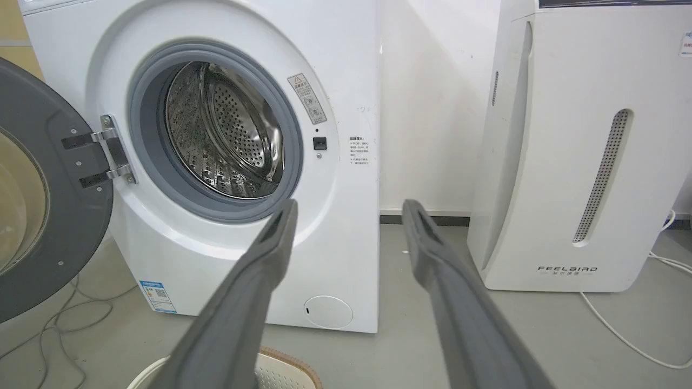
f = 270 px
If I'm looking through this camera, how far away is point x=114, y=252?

102.6 centimetres

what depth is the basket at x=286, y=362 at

44.8 centimetres

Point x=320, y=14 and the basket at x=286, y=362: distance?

54.1 centimetres

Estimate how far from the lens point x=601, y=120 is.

47.9 centimetres

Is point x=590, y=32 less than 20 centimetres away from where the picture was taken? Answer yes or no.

no

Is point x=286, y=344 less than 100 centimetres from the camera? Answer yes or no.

yes

